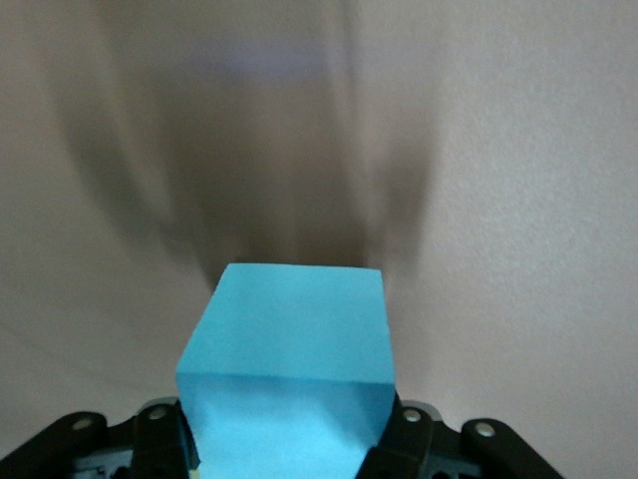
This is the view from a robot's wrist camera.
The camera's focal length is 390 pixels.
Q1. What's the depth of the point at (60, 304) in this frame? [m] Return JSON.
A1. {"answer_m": 0.215}

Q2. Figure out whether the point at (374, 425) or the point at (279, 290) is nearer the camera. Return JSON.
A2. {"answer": "point at (374, 425)"}

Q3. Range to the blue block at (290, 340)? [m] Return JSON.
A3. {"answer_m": 0.117}

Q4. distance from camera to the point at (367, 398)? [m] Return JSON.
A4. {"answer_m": 0.106}

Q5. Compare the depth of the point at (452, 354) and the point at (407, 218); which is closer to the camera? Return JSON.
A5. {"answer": "point at (407, 218)"}

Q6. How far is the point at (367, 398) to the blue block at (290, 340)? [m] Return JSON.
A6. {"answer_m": 0.028}

